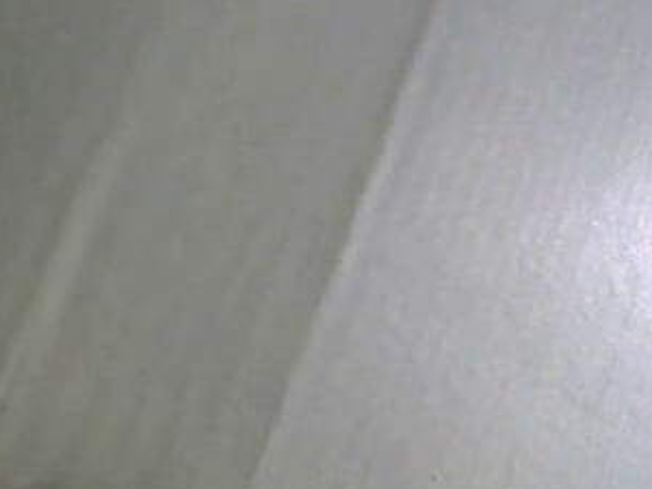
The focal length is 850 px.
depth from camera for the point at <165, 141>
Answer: ~0.098 meters
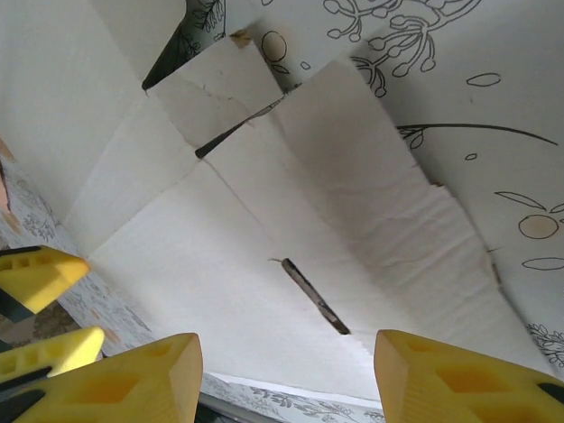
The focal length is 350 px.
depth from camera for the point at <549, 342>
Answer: ~0.109 meters
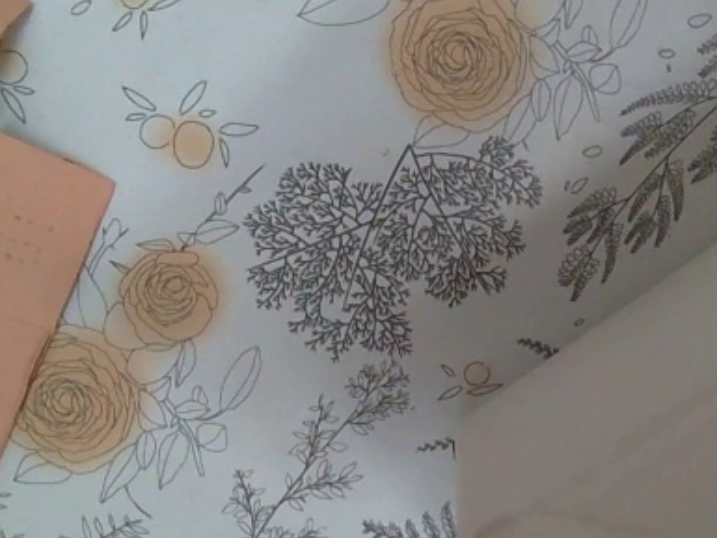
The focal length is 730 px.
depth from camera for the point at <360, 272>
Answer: ~0.210 meters
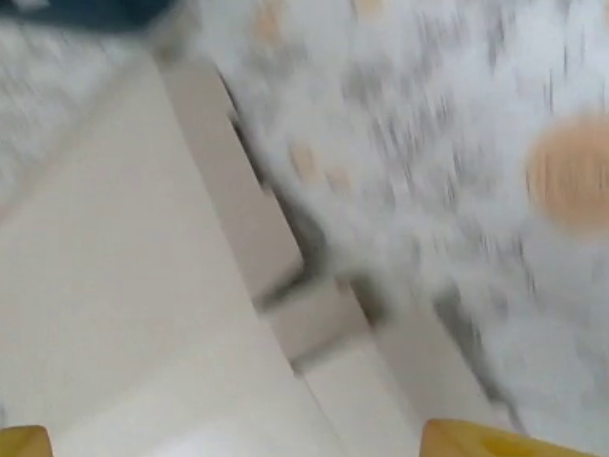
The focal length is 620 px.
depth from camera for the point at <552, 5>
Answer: ~0.213 meters
